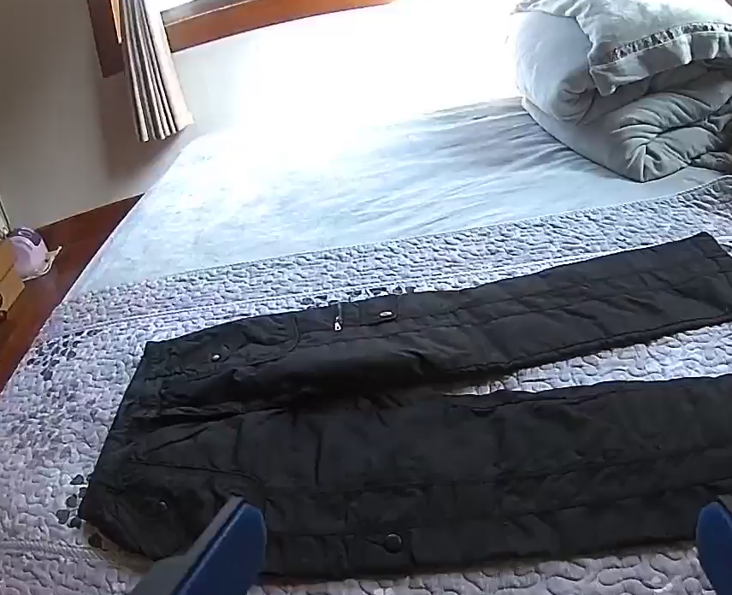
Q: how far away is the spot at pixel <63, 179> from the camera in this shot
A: 244.8 cm
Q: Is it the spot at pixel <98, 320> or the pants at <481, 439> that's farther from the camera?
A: the spot at pixel <98, 320>
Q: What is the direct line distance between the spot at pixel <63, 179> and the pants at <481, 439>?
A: 272.7 cm
